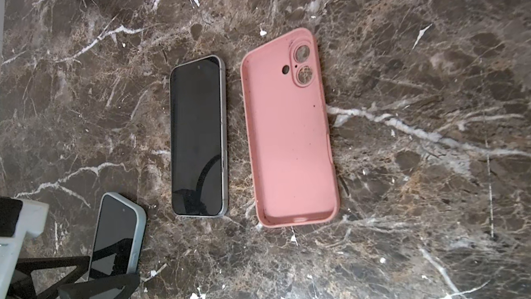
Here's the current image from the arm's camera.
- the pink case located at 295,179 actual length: 0.153m.
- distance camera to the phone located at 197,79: 0.273m.
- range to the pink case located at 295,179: 0.231m.
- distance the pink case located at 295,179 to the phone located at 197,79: 0.141m.
